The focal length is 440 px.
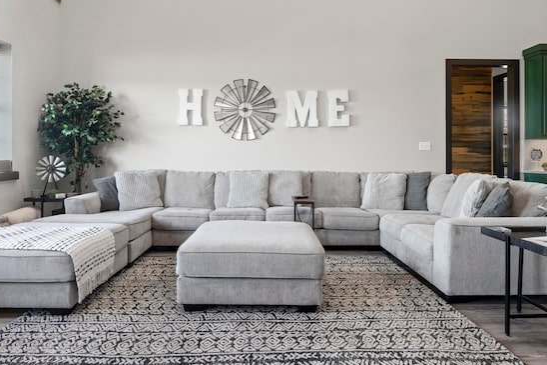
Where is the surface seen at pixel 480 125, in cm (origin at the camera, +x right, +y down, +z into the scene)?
(357, -98, 765)

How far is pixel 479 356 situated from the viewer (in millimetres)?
2242

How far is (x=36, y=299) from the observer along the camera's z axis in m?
2.72

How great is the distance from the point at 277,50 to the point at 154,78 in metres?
1.70

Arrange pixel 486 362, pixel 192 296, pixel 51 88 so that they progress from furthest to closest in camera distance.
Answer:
pixel 51 88 → pixel 192 296 → pixel 486 362

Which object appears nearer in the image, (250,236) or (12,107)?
(250,236)

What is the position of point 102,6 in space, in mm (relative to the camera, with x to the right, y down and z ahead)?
(-2287, -2345, 5752)

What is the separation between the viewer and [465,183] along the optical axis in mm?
4424

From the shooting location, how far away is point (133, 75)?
5.79 m

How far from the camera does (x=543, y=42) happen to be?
5.91m

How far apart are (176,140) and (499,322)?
433 cm

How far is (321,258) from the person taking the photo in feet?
9.23

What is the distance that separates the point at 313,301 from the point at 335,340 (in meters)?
0.43

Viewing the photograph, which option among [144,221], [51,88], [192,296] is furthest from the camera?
[51,88]

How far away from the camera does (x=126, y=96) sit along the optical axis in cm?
578

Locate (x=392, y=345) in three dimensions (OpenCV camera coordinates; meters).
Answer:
(0.64, 0.87, 2.37)

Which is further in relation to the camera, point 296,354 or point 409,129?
point 409,129

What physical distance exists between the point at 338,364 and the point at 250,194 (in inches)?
128

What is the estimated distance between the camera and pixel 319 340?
2.42 m

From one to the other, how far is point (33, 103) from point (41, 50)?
27.4 inches

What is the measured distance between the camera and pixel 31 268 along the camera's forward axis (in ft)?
8.81

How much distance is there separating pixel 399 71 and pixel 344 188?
70.1 inches

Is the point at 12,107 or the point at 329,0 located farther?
the point at 329,0
